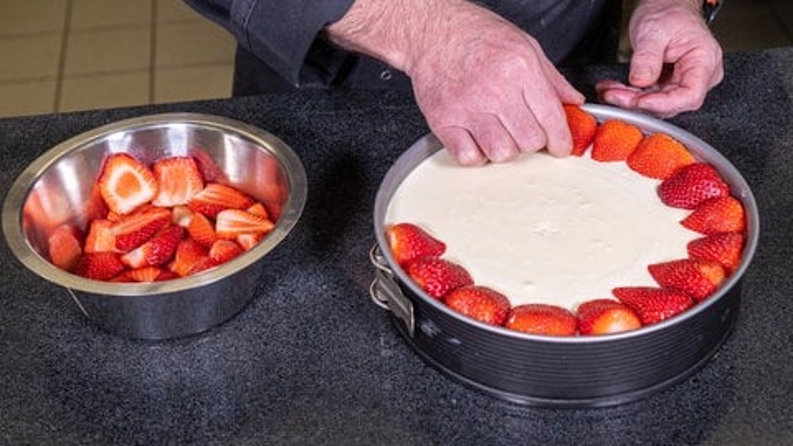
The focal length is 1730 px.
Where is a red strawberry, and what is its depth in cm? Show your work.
Location: (653, 303)
Edges: (615, 296), (691, 306)
Size in the image = sqrt((691 - 615)^2 + (306 - 296)^2) = 77 px
True size ≈ 5.1 cm
Depth = focal length * true size / size in the image = 1730 * 5.1 / 77 = 114.6 cm
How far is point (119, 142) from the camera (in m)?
1.344
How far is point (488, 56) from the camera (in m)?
1.273
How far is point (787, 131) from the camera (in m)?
1.413
